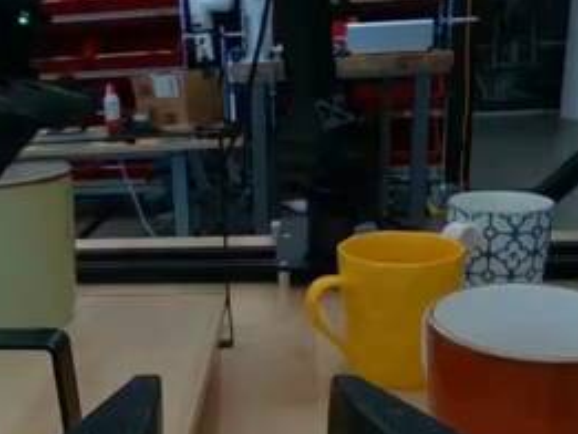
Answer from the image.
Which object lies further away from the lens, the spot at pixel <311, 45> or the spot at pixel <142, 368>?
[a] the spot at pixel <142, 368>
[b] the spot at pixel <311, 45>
[b] the spot at pixel <311, 45>
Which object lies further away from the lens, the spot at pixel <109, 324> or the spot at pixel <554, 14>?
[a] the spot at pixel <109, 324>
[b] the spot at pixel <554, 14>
[b] the spot at pixel <554, 14>
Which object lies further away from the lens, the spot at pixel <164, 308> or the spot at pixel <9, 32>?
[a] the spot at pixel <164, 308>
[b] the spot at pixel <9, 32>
[a] the spot at pixel <164, 308>
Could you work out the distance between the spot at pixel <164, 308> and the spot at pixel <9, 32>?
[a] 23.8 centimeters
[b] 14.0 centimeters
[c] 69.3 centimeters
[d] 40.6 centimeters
[a] 23.8 centimeters
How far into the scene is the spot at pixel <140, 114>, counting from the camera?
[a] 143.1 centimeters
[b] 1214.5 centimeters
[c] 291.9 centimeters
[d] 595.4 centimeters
[c] 291.9 centimeters
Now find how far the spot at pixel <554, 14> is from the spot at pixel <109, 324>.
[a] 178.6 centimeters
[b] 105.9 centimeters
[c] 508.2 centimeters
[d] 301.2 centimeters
[c] 508.2 centimeters
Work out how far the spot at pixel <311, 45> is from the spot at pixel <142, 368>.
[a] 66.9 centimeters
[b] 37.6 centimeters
[b] 37.6 centimeters
